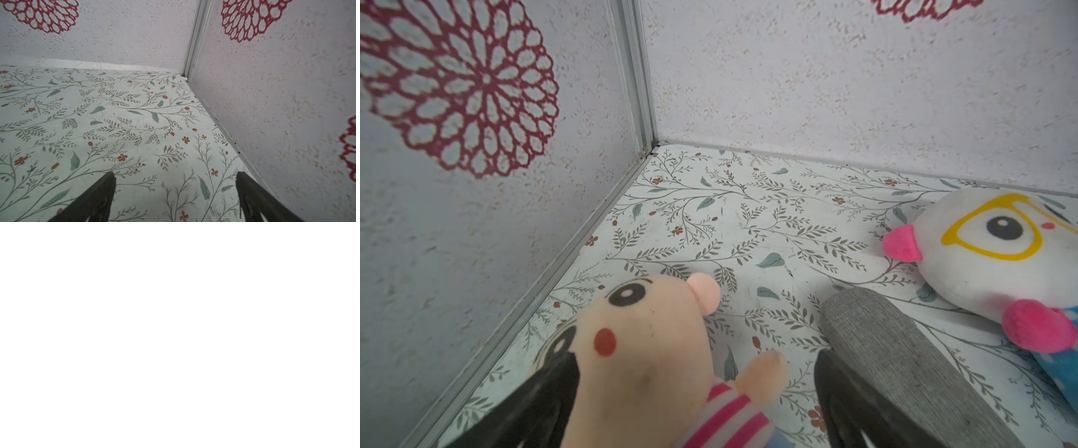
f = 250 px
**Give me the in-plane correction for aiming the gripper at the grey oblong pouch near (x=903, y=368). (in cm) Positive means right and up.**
+13.1, -6.6

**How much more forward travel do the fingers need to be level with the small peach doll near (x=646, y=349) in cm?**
2.4

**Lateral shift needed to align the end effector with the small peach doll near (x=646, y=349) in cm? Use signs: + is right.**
-2.9

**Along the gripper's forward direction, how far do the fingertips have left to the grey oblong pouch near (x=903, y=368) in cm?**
4.3

